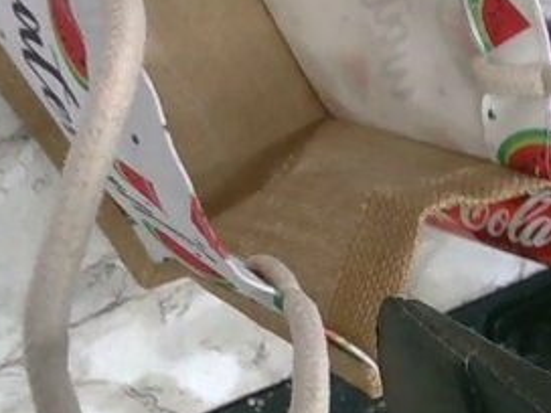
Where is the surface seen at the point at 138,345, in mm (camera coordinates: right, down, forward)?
(-69, 70, 393)

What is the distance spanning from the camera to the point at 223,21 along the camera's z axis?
375 millimetres

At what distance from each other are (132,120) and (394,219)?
0.112 metres

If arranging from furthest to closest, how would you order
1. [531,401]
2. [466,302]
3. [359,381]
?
[466,302], [359,381], [531,401]

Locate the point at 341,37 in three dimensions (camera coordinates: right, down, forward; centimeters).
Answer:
(2.8, -7.5, 36.1)

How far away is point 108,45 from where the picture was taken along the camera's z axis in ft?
0.540

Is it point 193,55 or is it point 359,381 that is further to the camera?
point 193,55

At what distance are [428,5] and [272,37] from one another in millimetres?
105

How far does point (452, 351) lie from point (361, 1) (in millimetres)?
243

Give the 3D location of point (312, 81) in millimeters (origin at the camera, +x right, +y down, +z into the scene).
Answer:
(18, -62, 402)

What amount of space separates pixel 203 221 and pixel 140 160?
0.027 metres

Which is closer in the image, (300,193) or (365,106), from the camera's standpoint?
(300,193)

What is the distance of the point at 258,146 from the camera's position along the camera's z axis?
400mm

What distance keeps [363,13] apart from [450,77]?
0.159 ft

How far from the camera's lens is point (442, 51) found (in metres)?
0.315

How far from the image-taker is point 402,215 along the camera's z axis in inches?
10.96

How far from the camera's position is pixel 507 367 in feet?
0.357

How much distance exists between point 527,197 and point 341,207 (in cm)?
12.1

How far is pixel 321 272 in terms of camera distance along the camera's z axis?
0.958ft

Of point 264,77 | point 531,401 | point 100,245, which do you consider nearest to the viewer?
point 531,401

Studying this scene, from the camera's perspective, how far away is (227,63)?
1.255 ft

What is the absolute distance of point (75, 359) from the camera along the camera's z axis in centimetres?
37.3

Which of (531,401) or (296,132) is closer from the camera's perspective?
(531,401)
